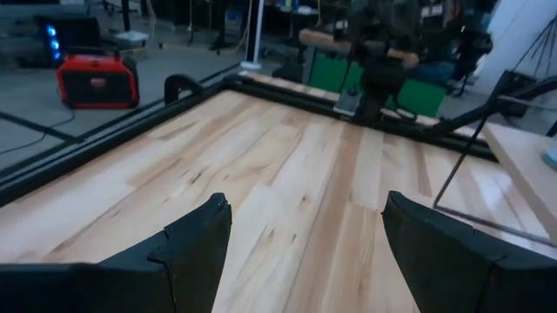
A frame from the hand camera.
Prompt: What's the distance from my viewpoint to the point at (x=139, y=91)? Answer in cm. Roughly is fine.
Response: About 270 centimeters.

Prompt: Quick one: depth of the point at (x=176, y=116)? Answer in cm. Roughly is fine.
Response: It's 57 centimeters away.

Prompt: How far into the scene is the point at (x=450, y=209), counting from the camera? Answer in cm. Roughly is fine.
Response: It's roughly 45 centimeters from the lens.

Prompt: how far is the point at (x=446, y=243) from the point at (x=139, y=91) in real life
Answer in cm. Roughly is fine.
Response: Around 306 centimeters, point to point.

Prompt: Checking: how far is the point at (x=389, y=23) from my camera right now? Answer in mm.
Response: That's 414 millimeters.

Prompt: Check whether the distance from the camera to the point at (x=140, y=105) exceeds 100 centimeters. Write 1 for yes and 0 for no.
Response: 1

